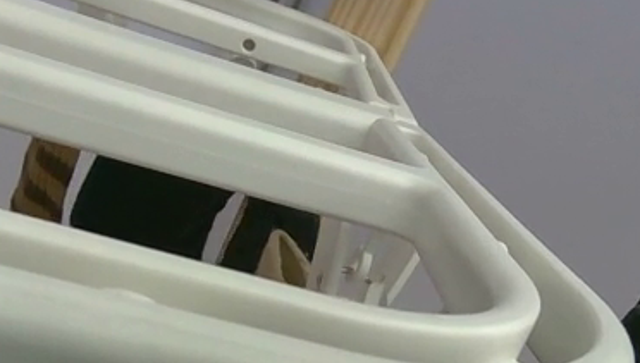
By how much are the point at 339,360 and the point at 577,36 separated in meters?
0.605

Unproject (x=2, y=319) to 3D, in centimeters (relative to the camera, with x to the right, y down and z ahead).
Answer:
(-2.8, 1.3, 7.0)

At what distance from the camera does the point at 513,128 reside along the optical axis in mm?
656

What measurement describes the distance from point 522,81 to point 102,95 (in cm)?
55.7

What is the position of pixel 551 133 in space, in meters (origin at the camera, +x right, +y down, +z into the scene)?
(0.202, -0.042, 0.634)

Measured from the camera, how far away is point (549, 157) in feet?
2.084

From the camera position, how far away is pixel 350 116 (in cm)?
21.7

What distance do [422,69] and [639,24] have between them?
205mm

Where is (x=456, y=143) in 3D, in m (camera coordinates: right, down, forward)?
(0.129, -0.035, 0.692)

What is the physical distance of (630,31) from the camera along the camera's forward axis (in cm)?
59.3

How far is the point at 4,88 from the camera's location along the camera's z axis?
142 mm

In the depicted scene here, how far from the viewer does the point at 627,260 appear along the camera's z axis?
0.591 m

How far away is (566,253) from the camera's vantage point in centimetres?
62.4

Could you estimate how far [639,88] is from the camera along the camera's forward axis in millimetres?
587

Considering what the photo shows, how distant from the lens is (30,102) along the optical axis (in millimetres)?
143

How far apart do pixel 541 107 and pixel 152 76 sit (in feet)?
1.616

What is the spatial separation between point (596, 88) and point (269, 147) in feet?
1.728
